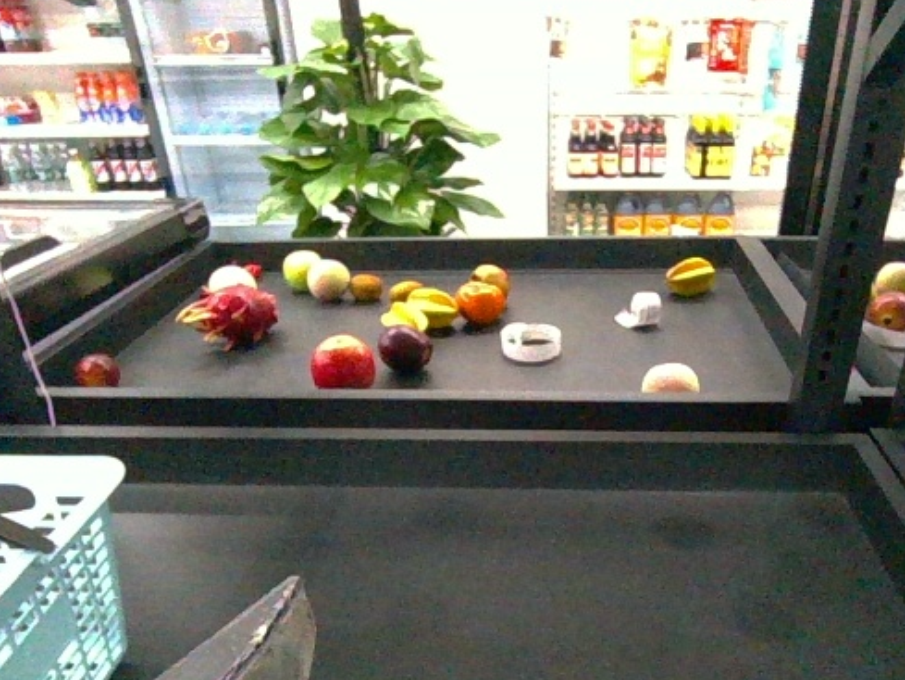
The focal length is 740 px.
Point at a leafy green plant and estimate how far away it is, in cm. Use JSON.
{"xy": [341, 169], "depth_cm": 226.8}
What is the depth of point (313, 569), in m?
0.77
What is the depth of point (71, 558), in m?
0.55
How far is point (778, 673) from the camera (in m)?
0.65
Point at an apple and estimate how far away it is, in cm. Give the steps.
Location: (341, 360)
Edge pixels: (311, 361), (374, 361)
Size in the image = 374 - 311 = 63 px
Actual size ≈ 8.8 cm
Depth = focal length · actual size / size in the image = 740 · 8.8 / 63 = 103.4 cm
